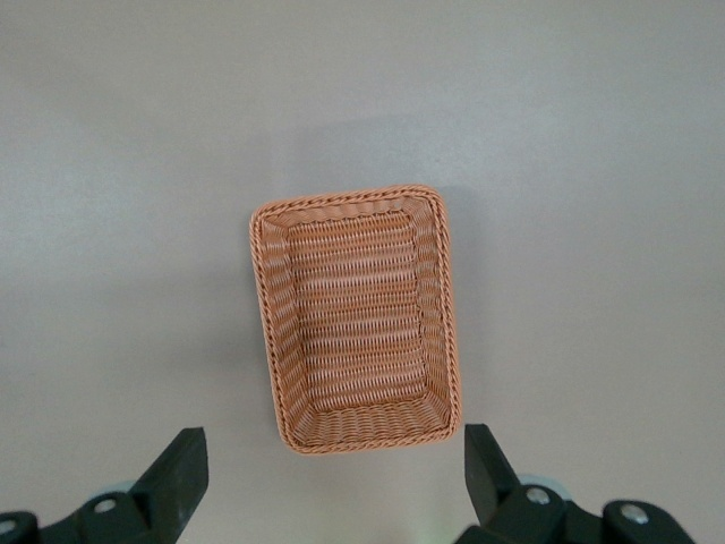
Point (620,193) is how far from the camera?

That's 58 centimeters.

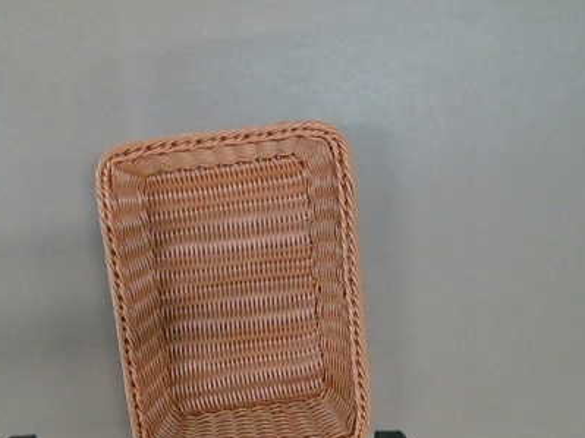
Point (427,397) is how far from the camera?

That's 64 centimeters.

